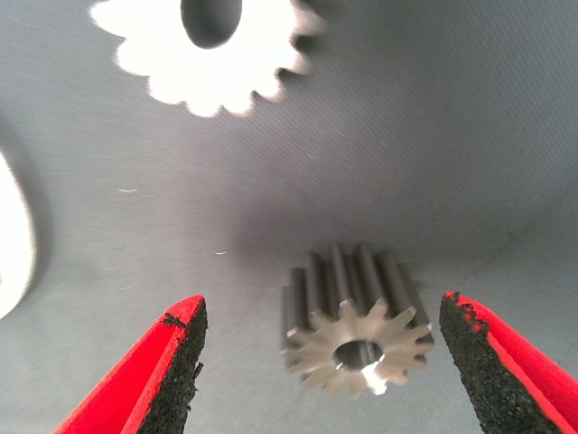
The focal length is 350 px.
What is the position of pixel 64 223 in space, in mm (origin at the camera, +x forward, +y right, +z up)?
(113, -76, -4)

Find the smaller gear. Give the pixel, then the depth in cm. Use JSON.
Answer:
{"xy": [356, 316], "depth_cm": 10.1}

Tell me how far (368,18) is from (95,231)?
0.105 meters

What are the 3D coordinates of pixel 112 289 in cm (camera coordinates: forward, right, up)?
(13.1, -6.9, -2.9)

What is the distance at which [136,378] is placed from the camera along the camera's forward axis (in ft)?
0.206

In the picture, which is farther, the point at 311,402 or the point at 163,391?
the point at 311,402

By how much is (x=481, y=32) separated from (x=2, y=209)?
14.2cm

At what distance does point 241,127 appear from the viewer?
96 millimetres

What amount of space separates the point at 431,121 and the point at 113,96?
3.40 inches

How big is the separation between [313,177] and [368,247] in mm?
34

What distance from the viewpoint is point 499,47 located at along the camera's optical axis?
3.39 inches

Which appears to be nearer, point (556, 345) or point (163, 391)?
point (163, 391)

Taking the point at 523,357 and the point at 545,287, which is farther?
the point at 545,287

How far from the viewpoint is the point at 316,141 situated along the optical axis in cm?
9.9

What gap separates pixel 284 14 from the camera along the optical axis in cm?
7.3

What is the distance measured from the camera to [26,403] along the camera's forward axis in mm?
175

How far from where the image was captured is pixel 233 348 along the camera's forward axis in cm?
15.4

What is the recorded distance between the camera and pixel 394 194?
110 millimetres
